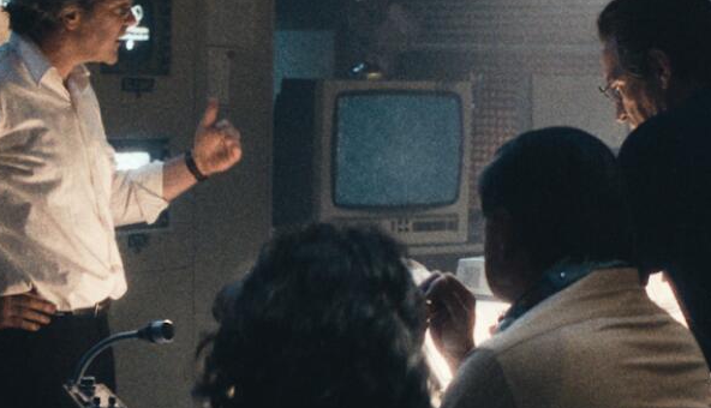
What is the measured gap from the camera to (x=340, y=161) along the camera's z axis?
4.61 meters

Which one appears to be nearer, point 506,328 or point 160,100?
point 506,328

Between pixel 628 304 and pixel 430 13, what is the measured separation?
4.82 m

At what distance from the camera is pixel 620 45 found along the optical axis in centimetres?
260

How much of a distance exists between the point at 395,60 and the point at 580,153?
4.63 m

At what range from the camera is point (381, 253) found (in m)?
1.45

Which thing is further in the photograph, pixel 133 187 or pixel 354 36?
pixel 354 36

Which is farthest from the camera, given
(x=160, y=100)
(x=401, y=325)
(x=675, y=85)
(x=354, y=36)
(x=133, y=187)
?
(x=354, y=36)

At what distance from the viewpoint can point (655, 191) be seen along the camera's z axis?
2.33 meters

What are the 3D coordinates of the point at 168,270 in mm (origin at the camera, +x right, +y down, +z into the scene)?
(-520, 186, 4336)

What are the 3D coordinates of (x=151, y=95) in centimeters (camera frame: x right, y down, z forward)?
(-55, -30, 425)

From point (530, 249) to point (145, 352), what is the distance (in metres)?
2.58

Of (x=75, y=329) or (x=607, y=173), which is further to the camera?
(x=75, y=329)

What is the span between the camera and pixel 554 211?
5.86 feet

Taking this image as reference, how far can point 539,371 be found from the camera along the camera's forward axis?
1661 mm

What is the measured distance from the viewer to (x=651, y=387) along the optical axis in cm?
174

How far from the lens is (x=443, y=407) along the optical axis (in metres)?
1.66

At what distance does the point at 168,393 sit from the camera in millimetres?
4357

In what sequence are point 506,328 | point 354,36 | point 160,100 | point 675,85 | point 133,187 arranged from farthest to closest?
point 354,36
point 160,100
point 133,187
point 675,85
point 506,328

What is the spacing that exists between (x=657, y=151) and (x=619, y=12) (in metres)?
0.36

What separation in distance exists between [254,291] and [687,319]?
1214mm

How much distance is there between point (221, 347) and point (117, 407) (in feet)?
2.49

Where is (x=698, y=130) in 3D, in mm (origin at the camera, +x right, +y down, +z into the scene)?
(513, -111, 2332)
